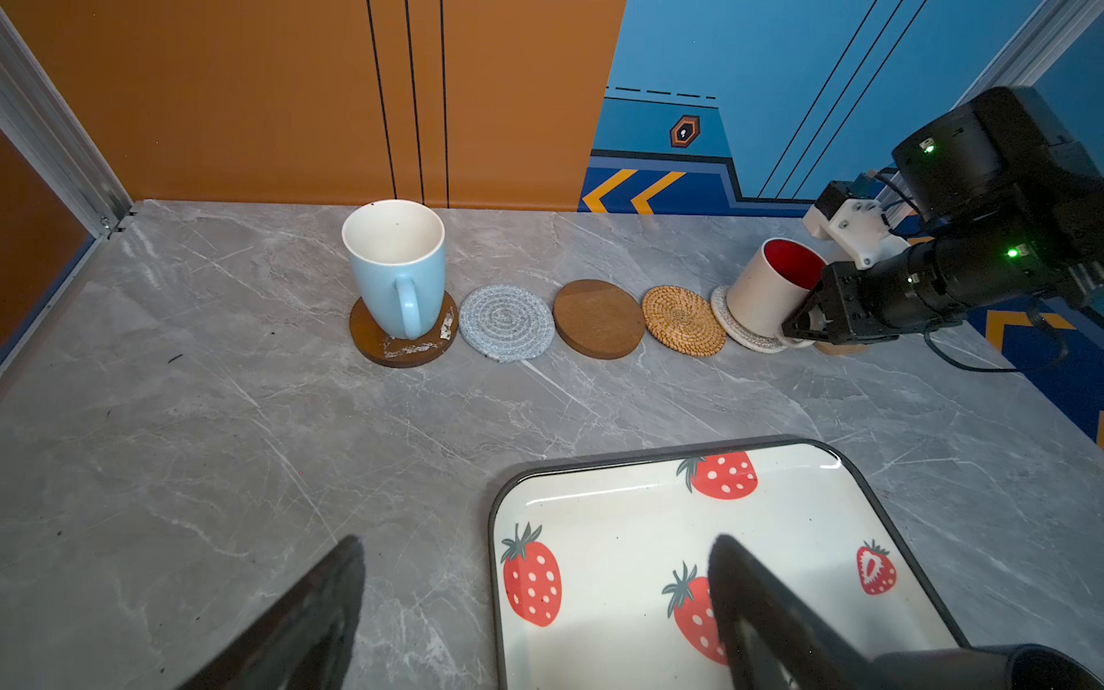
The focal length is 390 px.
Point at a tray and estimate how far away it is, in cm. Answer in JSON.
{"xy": [604, 530], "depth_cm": 31.7}
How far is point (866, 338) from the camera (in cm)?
34.5
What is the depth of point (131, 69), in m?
0.401
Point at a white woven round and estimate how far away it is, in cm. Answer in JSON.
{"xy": [508, 326], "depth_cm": 42.7}
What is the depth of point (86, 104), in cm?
41.6
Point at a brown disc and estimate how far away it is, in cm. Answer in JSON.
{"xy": [600, 317], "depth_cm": 45.0}
